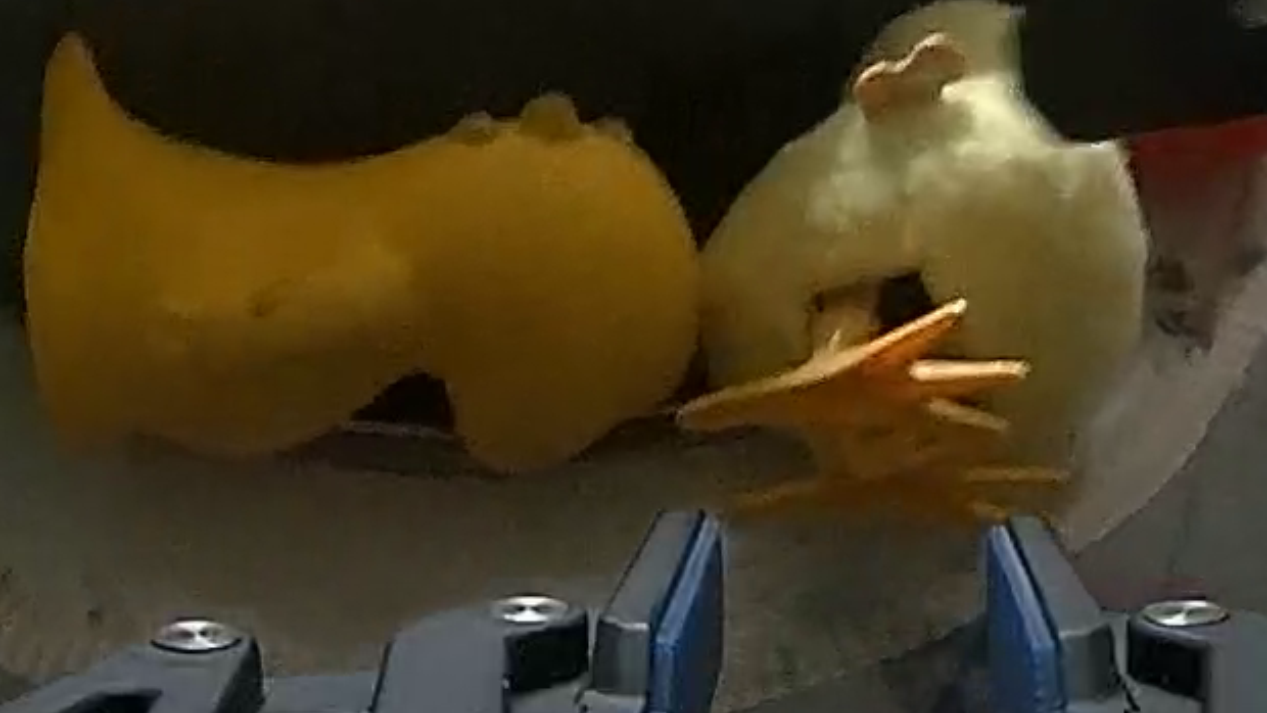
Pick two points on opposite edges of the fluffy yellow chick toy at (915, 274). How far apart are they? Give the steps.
Actual size ≈ 5.5 cm
Edge pixels: (777, 156), (1084, 419)
Size in the image = √((1084 - 777)² + (419 - 156)²) = 404 px
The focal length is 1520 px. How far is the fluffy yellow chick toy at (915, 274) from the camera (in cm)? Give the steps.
Distance from the camera = focal length · actual size / size in the image = 1520 · 5.5 / 404 = 20.7 cm
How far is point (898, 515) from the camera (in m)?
0.207
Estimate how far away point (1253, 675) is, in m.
0.093
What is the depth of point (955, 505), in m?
0.200
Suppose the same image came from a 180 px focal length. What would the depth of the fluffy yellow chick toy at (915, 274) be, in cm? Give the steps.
Distance from the camera = focal length · actual size / size in the image = 180 · 5.5 / 404 = 2.5 cm
